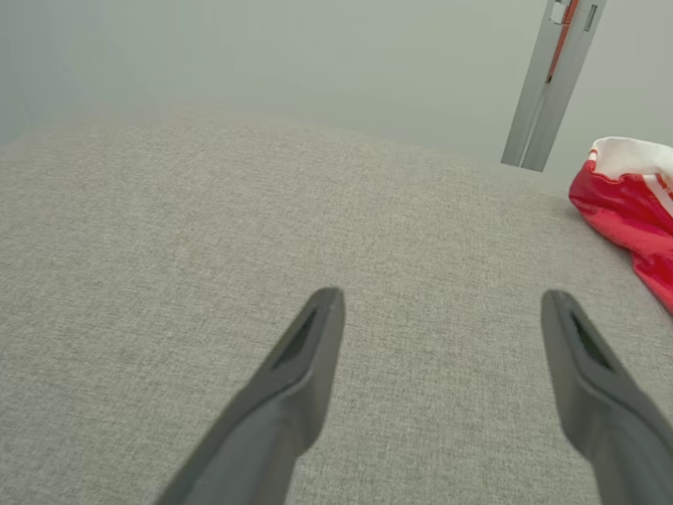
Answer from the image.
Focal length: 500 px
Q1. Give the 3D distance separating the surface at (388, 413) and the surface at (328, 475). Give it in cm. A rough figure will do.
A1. The surface at (388, 413) and the surface at (328, 475) are 4cm apart.

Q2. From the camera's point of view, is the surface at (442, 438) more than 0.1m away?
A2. yes

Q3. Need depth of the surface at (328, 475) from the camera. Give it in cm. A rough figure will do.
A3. The range from the camera to the surface at (328, 475) is 19cm.

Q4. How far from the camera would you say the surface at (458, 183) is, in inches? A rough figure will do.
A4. The camera sees the surface at (458, 183) at a depth of 16in.

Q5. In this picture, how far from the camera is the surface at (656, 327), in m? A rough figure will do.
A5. The z-distance from the camera to the surface at (656, 327) is 0.26m.

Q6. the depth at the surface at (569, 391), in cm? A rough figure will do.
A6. The surface at (569, 391) sits 8cm from the camera.

